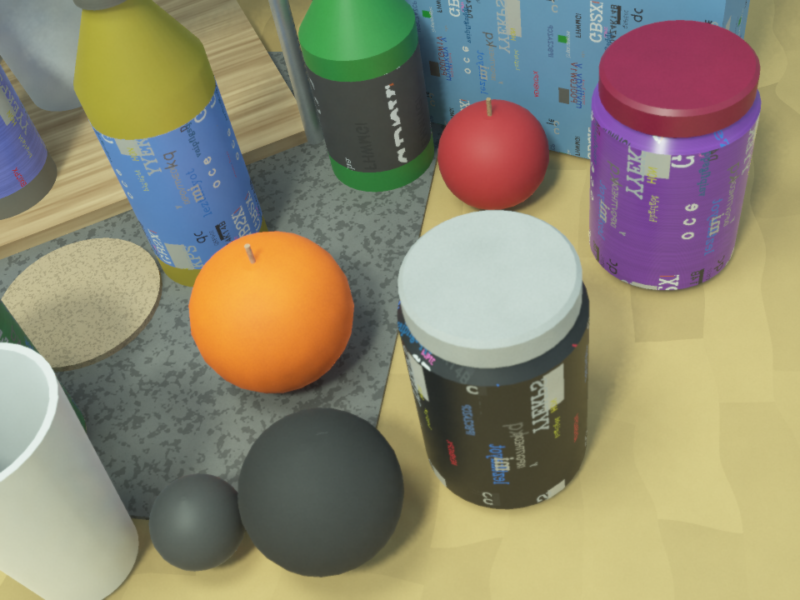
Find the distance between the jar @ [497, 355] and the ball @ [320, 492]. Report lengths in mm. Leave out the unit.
86
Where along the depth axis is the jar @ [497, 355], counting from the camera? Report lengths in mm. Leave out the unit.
318
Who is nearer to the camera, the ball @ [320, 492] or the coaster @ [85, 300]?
ball
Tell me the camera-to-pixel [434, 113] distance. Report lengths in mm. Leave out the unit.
563
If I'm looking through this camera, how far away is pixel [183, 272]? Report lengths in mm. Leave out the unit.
500
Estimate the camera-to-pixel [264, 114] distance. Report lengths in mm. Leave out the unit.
584
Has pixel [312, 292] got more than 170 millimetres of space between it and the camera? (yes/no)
yes
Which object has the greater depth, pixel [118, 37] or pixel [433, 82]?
pixel [433, 82]
